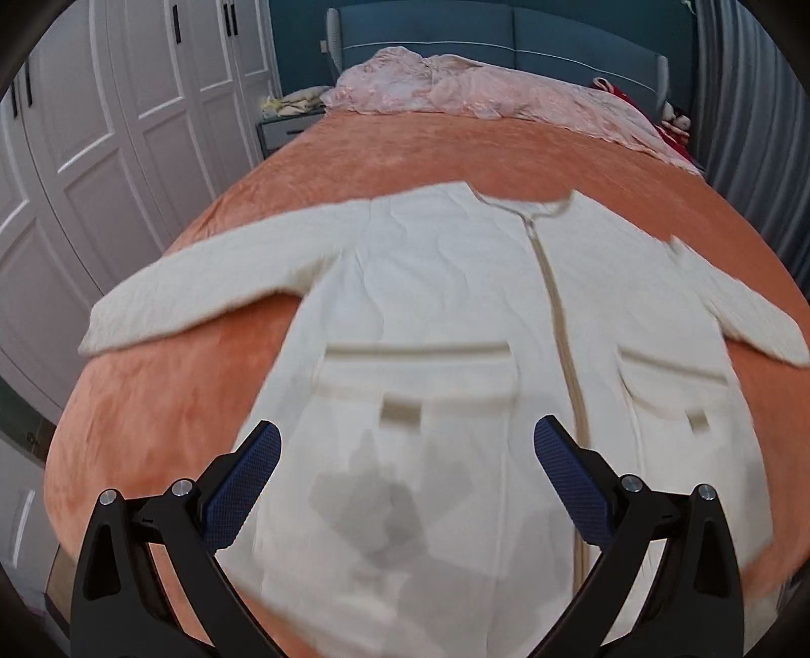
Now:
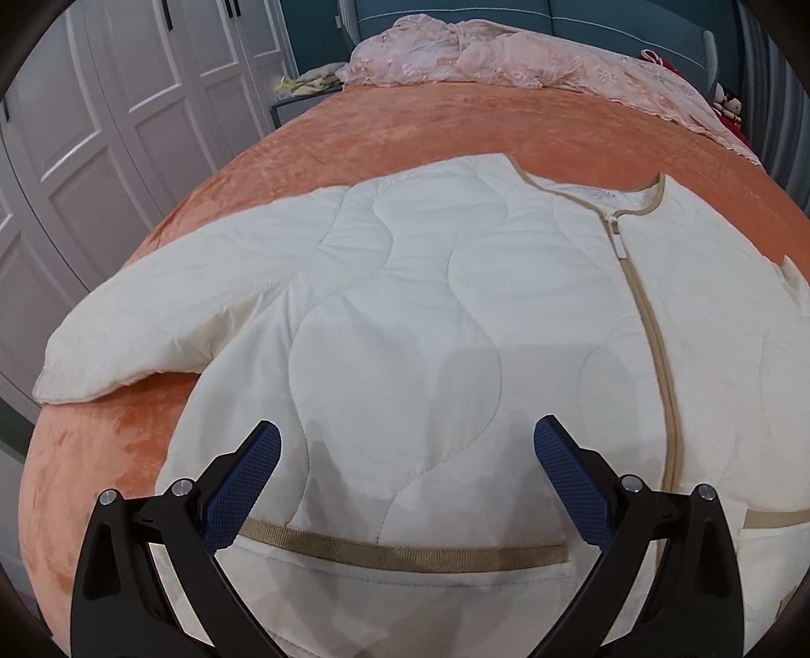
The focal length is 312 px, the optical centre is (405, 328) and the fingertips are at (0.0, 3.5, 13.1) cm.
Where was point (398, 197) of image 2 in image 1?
[406, 209]
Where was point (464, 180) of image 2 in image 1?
[442, 199]
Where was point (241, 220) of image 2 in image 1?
[286, 219]
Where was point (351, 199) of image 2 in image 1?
[375, 209]
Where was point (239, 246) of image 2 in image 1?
[289, 239]
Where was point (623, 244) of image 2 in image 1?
[535, 232]
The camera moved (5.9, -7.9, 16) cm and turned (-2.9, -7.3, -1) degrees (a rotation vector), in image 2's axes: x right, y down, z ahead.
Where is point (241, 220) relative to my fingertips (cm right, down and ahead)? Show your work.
In image 1: (286, 219)
Lens distortion: too large to triangulate
Depth ≈ 24.6 cm
Right of the camera ≈ -15.1 cm
Down from the camera ≈ -9.9 cm
From the fingertips = (right, down, depth) - fingertips = (-15.1, -9.9, 24.6) - (0.0, 3.5, 13.1) = (-15.1, -13.4, 11.5) cm
Would closing now pinch that exact spot? no
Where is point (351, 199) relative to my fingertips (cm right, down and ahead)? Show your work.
In image 1: (375, 209)
Lens distortion: small
Without the rotation = (375, 209) rotated by (2.9, 7.3, 1) degrees = (417, 191)
Shift in x = 417 - 351 = 66 px
Pixels from centre = 417 - 405 = 12 px
Depth = (focal length * move right - pixels from centre * move ahead) / shift = (312 * 5.9 - 12 * 16) / 66 = (1840.8 - 192) / 66 = 1648.8 / 66 = 25.0 cm
Right of the camera ≈ -4.6 cm
Down from the camera ≈ -11.1 cm
From the fingertips = (right, down, depth) - fingertips = (-4.6, -11.1, 25.0) - (0.0, 3.5, 13.1) = (-4.6, -14.6, 11.9) cm
Would closing now pinch that exact spot? no
